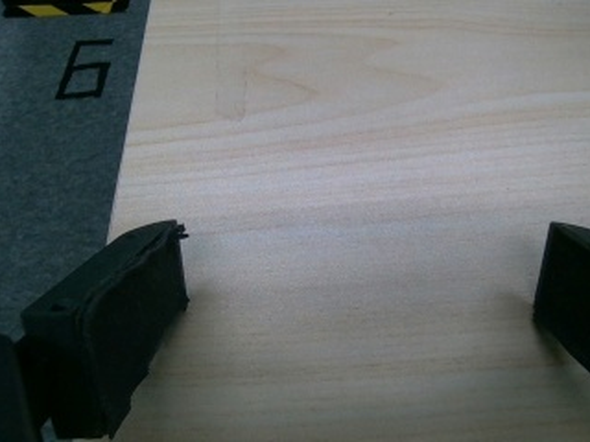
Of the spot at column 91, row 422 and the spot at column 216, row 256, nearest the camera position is the spot at column 91, row 422.
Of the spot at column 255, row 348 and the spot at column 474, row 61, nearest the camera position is the spot at column 255, row 348.
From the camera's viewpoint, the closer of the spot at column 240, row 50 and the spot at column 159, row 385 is the spot at column 159, row 385.
